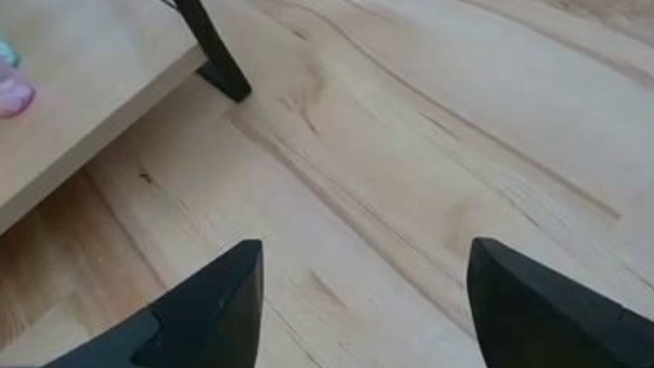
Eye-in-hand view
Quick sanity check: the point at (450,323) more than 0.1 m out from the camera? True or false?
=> True.
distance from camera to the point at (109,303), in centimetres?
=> 24.6 cm.
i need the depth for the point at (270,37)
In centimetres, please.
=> 31.6 cm.
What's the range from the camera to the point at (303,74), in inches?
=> 11.5 in.
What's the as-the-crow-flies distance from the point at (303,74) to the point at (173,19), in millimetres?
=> 74 mm.
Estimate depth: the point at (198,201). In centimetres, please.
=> 26.4 cm.
